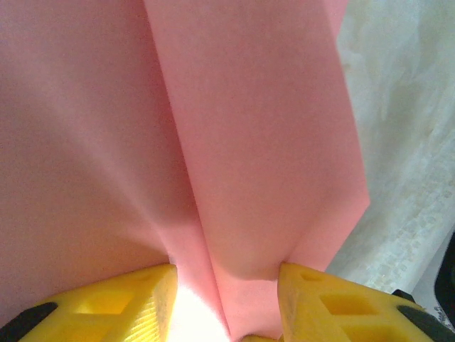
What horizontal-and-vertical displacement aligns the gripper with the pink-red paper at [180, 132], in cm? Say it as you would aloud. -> left one centimetre; up five centimetres
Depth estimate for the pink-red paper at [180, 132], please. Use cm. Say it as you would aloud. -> seven centimetres
